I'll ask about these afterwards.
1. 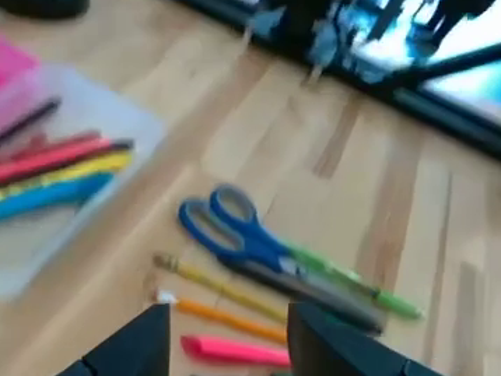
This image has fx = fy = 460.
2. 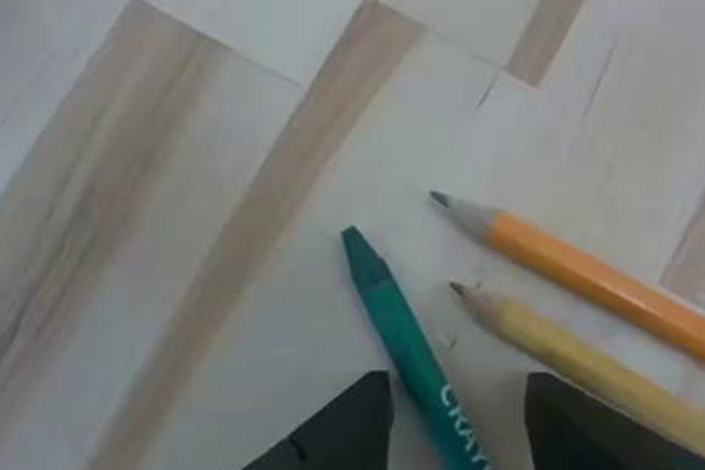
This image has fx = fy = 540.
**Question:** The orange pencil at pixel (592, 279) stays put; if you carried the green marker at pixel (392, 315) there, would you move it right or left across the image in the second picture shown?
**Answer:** right

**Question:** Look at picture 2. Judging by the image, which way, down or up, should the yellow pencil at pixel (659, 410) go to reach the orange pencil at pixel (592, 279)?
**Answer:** up

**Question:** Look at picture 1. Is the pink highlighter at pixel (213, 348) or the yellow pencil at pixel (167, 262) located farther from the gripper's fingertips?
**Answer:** yellow pencil

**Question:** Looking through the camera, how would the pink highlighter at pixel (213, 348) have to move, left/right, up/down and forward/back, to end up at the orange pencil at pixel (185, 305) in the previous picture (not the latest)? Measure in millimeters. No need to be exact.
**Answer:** 20 to the left, then 28 up, then 21 forward

